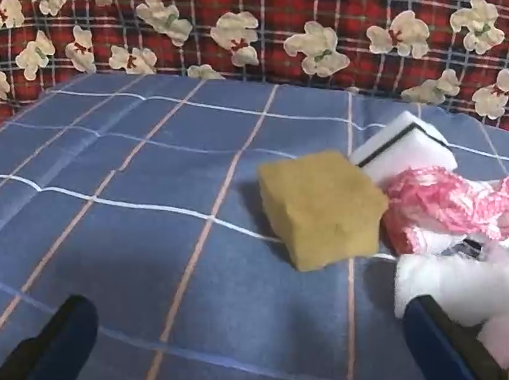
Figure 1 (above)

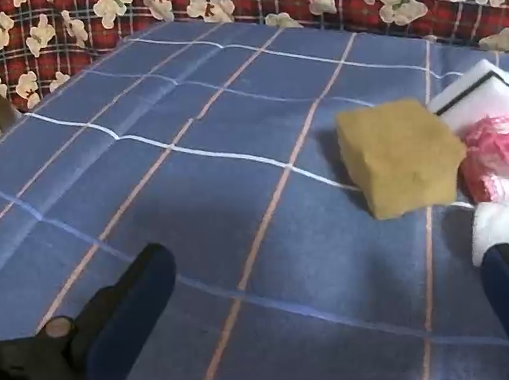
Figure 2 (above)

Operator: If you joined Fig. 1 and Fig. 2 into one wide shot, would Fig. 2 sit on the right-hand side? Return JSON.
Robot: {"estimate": "no"}
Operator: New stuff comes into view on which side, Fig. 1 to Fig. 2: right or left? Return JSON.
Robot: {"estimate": "left"}
